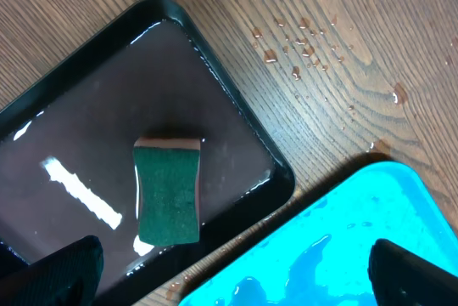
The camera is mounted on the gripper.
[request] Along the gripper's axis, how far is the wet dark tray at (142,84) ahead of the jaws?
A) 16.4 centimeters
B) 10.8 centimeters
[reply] A)
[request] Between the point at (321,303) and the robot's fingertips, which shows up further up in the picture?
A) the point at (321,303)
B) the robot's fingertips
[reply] B)
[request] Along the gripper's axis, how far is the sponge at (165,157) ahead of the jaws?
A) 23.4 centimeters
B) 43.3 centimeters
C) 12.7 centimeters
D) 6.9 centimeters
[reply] C)
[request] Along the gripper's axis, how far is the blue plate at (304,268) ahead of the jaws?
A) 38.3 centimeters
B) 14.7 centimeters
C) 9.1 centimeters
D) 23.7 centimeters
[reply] B)
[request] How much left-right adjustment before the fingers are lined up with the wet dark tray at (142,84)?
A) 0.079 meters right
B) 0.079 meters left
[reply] B)
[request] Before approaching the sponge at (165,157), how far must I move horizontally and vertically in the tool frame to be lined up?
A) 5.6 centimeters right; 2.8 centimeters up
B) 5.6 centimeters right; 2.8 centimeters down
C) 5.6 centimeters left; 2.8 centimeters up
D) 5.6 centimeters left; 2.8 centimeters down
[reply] D)
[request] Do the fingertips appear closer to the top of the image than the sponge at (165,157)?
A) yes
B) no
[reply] B)
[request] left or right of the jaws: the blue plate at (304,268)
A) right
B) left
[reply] A)
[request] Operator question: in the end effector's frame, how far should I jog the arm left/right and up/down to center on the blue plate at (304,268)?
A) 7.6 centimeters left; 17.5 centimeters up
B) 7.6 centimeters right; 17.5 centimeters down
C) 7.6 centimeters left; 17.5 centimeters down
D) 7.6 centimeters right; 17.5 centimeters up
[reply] B)
